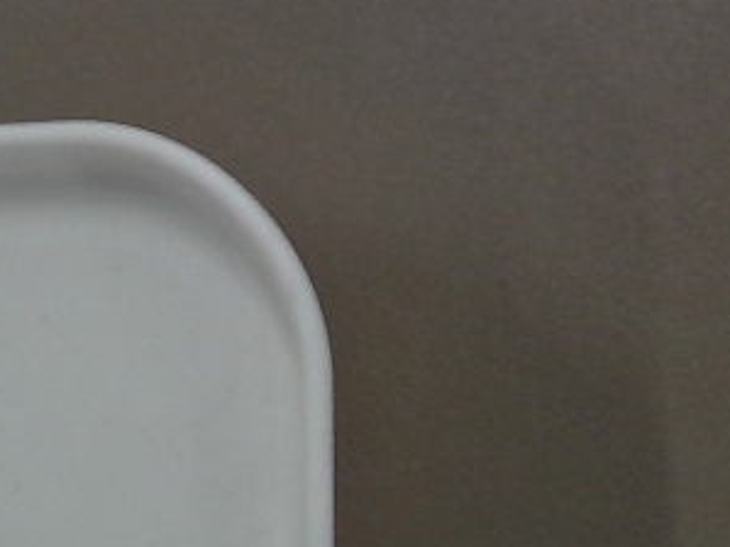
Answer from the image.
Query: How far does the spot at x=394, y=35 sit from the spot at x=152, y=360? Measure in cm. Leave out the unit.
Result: 6.3
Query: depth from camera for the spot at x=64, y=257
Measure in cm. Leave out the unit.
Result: 18.0
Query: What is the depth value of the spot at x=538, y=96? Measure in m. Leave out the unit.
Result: 0.167
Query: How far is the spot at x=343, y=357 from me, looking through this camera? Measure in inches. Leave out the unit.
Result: 6.9
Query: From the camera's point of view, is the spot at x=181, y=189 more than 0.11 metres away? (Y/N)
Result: Y
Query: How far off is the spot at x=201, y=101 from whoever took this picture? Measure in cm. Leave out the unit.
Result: 17.7
